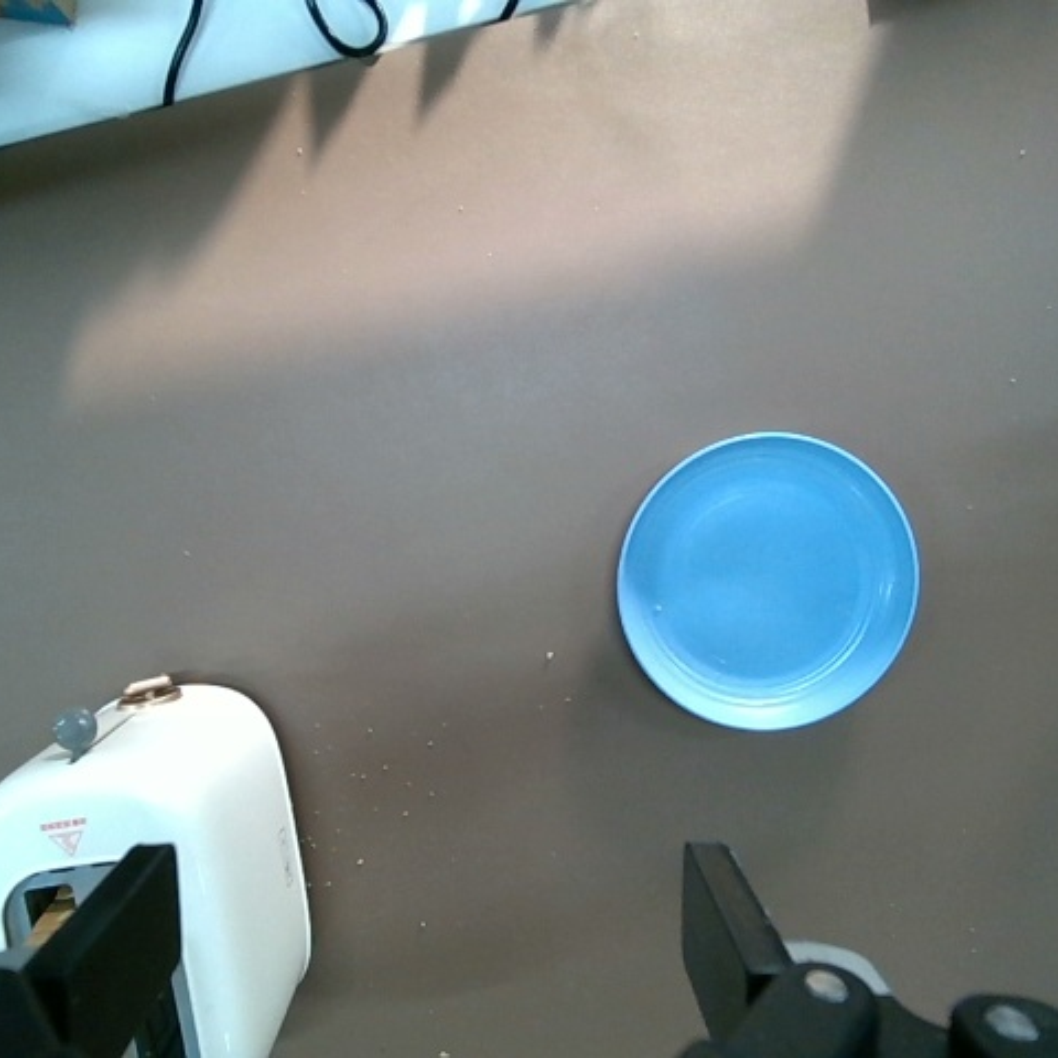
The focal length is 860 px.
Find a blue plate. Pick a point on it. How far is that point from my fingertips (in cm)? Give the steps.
Where the fingertips would meet: at (434, 861), depth ≈ 16.4 cm
Blue plate: at (765, 578), depth ≈ 57.7 cm
Ahead = object depth − fingertip depth = 57.7 − 16.4 = 41.3 cm
Right of the fingertips ≈ 19.8 cm
Down from the fingertips ≈ -3.5 cm
Straight-line distance = √(ahead² + right² + down²) = √(41.3² + 19.8² + (-3.5)²) = 45.9 cm
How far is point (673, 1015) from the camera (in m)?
0.611
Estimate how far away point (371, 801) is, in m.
0.597
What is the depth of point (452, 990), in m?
0.609
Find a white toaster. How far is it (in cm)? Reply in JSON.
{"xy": [208, 840], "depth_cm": 44.4}
